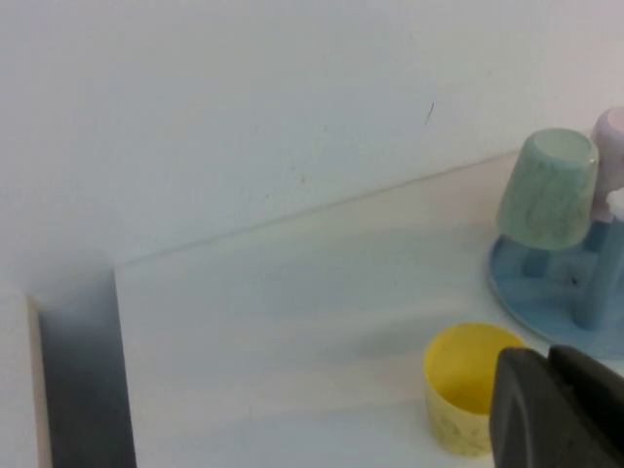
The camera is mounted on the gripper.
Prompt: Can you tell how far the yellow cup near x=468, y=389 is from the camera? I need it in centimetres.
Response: 48.2 centimetres

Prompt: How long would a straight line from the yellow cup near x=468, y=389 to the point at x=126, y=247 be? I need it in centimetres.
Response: 38.2 centimetres

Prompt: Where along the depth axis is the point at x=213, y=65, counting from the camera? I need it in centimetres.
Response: 53.2 centimetres

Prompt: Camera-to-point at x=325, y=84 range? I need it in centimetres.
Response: 58.2 centimetres

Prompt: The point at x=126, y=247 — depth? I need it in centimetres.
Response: 64.1 centimetres

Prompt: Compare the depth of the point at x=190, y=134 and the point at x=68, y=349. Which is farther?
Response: the point at x=68, y=349

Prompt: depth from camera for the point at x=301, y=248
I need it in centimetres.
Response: 65.1 centimetres

